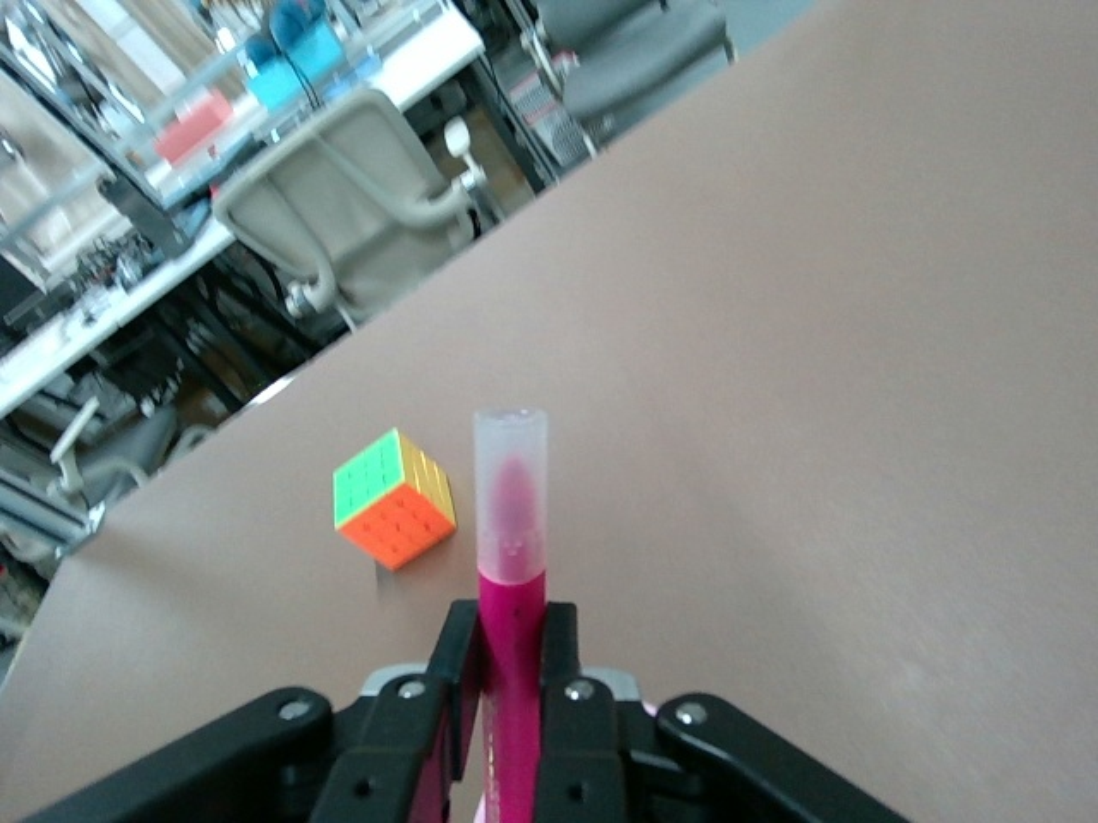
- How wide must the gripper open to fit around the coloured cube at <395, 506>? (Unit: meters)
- About 0.083 m
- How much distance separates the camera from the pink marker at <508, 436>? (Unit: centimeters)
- About 12.8 cm
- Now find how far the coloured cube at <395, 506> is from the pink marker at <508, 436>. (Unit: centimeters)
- About 33.6 cm
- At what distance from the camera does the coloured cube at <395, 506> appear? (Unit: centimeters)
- About 44.5 cm
